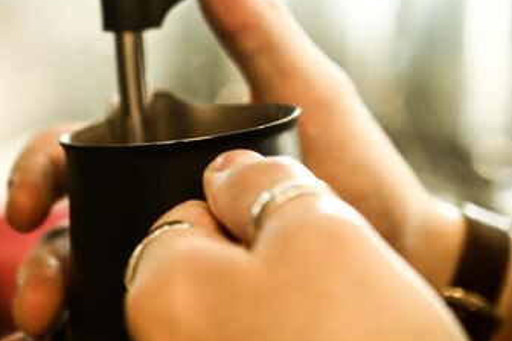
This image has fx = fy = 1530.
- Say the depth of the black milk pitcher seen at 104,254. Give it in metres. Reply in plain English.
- The camera sees the black milk pitcher seen at 104,254 at a depth of 0.407 m.
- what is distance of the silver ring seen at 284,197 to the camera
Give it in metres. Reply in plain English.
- Along the camera's viewing axis, the silver ring seen at 284,197 is 0.384 m out.
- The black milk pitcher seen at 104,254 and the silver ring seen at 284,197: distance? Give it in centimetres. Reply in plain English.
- As the crow flies, the black milk pitcher seen at 104,254 to the silver ring seen at 284,197 is 5.5 cm.
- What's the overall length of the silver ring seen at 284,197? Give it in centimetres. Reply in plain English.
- A ruler laid along the silver ring seen at 284,197 would read about 2.0 cm.
